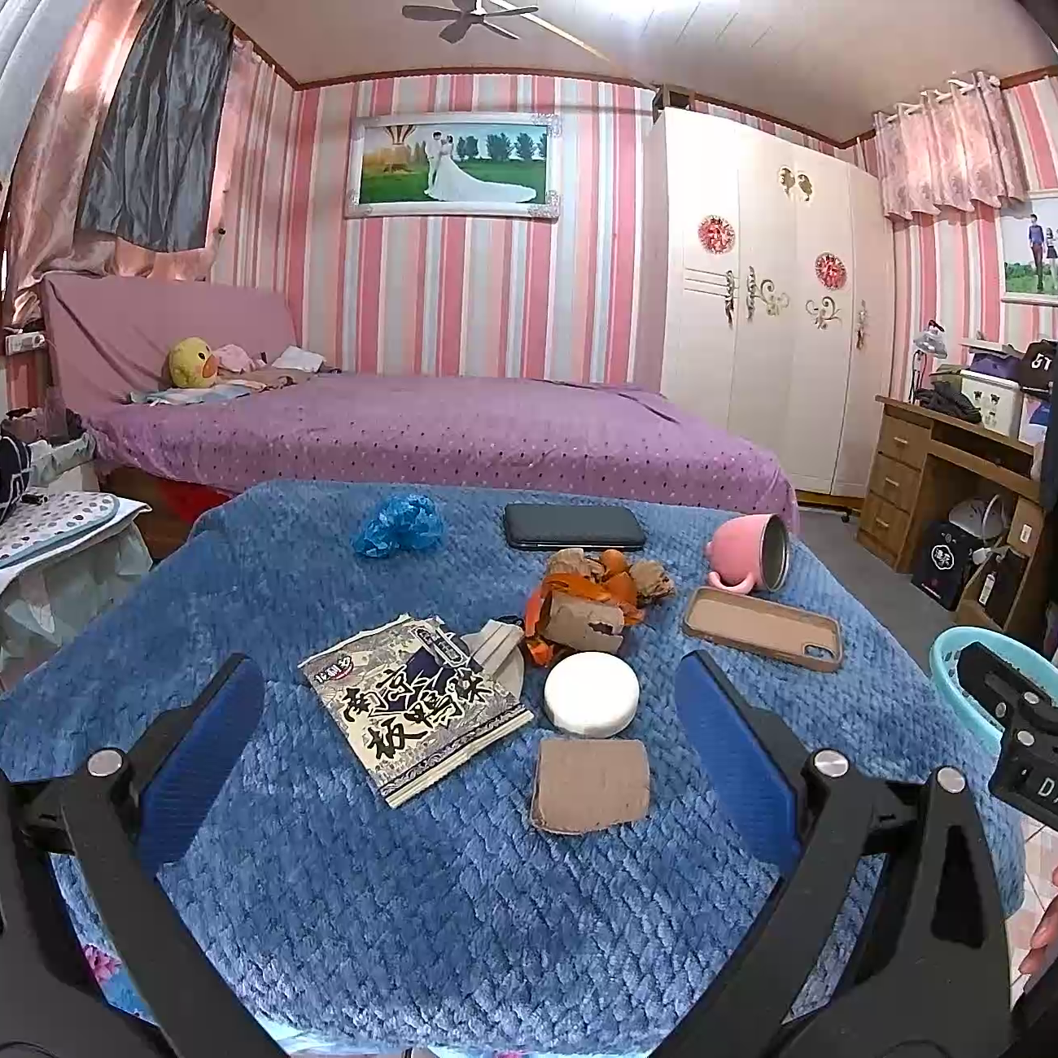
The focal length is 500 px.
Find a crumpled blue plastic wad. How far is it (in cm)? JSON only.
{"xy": [400, 526], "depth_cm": 48.6}
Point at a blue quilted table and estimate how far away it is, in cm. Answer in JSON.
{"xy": [386, 855], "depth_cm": 19.9}
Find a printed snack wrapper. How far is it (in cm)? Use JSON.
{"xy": [418, 709], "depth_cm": 26.8}
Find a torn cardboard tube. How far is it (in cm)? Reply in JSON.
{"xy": [581, 623], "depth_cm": 33.3}
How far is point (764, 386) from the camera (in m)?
2.319
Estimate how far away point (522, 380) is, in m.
2.634
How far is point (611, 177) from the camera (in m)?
2.541
